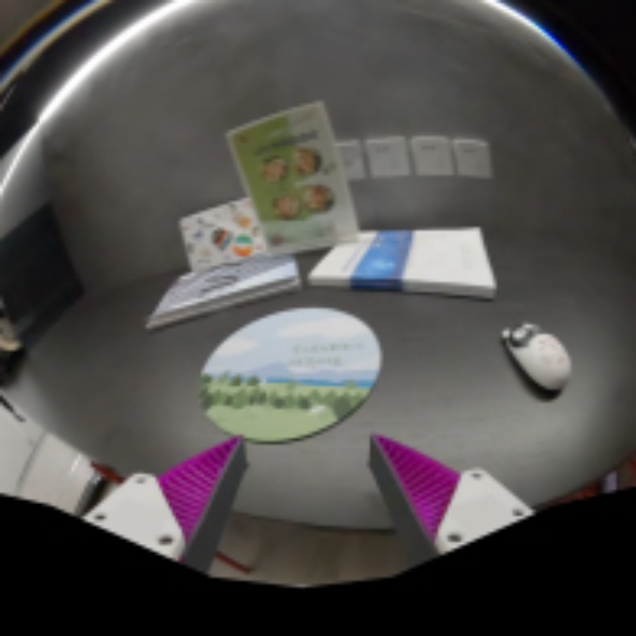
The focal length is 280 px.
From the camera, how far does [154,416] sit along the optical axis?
0.284m

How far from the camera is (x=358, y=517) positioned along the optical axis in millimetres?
166

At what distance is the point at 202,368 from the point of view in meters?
0.349

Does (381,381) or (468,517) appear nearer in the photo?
(468,517)

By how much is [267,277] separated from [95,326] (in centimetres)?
50.2

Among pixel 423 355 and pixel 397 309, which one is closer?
pixel 423 355

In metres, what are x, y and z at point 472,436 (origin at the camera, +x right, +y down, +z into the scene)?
(0.134, 0.099, 0.201)

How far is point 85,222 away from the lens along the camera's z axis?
0.709 meters

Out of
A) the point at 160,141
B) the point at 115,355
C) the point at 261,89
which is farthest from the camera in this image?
the point at 160,141

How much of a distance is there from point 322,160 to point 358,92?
20.3 centimetres

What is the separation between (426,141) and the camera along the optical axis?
498 mm

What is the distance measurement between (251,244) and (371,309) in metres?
0.392

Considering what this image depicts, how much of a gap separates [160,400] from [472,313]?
424 mm

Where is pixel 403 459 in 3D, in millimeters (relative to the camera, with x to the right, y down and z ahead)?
(42, 67, 120)

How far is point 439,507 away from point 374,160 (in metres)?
0.630

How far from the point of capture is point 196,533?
0.064m

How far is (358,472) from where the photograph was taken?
0.200 meters

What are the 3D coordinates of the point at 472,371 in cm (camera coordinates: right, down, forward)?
(16.2, 5.4, 26.2)

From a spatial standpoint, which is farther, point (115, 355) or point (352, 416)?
point (115, 355)

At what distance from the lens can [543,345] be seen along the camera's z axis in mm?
220

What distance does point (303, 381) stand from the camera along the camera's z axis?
0.294 meters

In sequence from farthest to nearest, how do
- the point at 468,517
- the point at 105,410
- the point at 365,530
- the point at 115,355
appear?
the point at 115,355 → the point at 105,410 → the point at 365,530 → the point at 468,517

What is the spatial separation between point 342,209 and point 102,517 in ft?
1.933
